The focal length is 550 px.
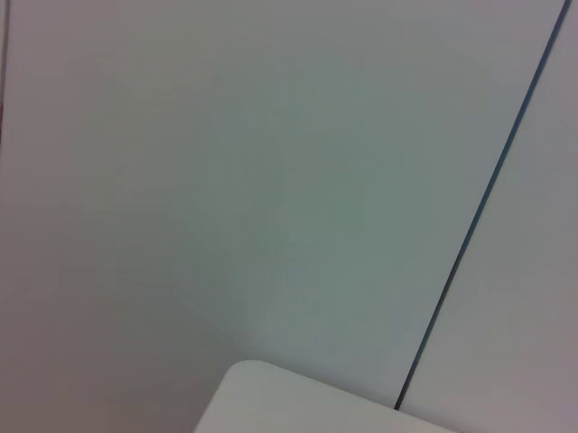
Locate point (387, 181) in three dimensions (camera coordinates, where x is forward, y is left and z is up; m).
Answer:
(0.423, -0.081, 0.029)

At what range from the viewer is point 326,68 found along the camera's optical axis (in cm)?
40.5

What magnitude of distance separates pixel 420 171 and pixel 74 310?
32.6 centimetres

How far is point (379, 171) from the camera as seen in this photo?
422 millimetres

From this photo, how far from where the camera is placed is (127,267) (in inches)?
18.91

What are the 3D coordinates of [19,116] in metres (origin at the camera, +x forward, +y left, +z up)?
(0.455, 0.216, 0.084)

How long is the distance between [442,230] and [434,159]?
0.187 feet

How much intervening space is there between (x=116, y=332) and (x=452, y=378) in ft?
0.975

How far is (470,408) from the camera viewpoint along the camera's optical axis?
0.474 meters

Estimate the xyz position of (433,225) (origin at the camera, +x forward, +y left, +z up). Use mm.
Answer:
(429, -117, -5)

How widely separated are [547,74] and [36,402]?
0.529 metres

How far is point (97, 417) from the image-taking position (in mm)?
534

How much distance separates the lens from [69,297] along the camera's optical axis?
0.498 metres

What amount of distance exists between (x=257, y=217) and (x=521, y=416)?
0.279 m

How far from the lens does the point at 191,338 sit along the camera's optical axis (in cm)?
49.3

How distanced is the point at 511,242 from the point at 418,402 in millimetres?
163

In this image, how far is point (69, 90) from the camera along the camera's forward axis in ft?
1.449

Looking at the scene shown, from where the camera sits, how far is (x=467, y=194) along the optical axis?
41.7 centimetres
